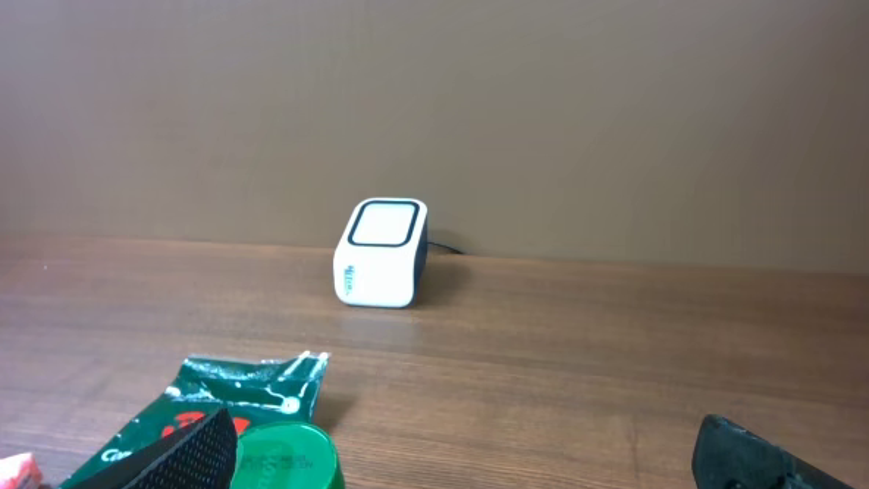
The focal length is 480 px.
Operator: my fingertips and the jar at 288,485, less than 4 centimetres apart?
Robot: no
